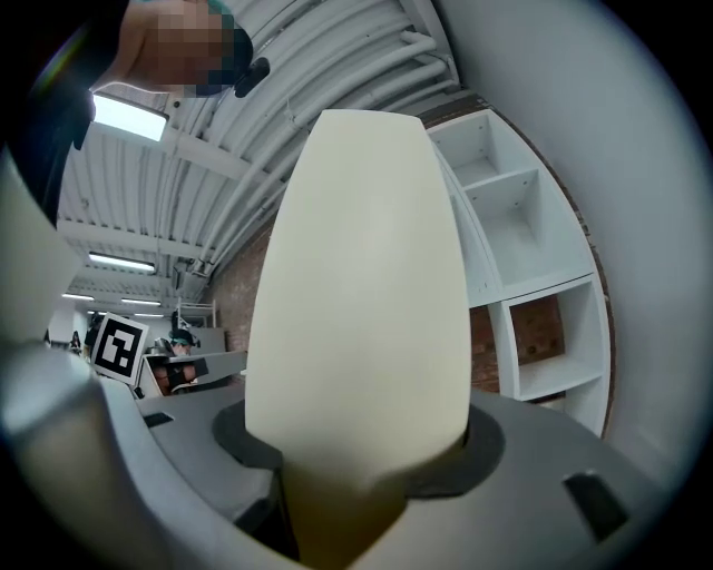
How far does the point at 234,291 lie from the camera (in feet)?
6.502

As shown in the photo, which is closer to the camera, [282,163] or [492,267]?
[492,267]

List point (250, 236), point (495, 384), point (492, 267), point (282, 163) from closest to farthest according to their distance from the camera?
point (492, 267) → point (495, 384) → point (282, 163) → point (250, 236)

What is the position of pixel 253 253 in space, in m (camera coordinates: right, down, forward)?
(-1.219, -0.367, 1.788)

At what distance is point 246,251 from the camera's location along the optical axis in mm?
1922

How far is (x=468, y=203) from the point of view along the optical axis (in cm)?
40.1

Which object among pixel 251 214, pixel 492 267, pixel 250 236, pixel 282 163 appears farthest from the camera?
pixel 250 236

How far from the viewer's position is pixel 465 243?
530 mm

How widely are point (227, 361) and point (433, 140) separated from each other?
877mm

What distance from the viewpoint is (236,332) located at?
1.814 meters

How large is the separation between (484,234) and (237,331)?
2420mm

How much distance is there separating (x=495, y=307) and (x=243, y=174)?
82.44 inches

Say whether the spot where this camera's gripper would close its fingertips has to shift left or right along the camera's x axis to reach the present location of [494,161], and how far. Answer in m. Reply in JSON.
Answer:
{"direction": "right", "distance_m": 0.625}

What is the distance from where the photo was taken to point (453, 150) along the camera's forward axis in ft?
1.814

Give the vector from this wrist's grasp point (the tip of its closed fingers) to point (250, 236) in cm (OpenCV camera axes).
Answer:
(-137.2, -67.2, 181.6)

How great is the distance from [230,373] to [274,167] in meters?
2.016

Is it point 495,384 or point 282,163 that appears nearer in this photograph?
point 495,384

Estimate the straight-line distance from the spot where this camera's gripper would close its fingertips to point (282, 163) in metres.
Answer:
1.542

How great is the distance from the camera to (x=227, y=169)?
116.0 centimetres

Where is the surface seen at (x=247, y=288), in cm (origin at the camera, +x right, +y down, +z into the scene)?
(-125.8, 5.3, 174.7)

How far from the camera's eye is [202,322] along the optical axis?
2.628m

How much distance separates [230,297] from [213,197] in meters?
1.355

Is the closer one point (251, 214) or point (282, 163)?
point (282, 163)

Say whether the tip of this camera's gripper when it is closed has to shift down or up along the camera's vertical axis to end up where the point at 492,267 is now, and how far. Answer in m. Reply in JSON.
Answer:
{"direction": "up", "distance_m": 0.095}

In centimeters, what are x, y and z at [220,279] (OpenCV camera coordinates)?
(-238.2, -7.6, 246.0)

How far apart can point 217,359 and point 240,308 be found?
6.889 ft

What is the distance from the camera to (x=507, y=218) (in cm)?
52.2
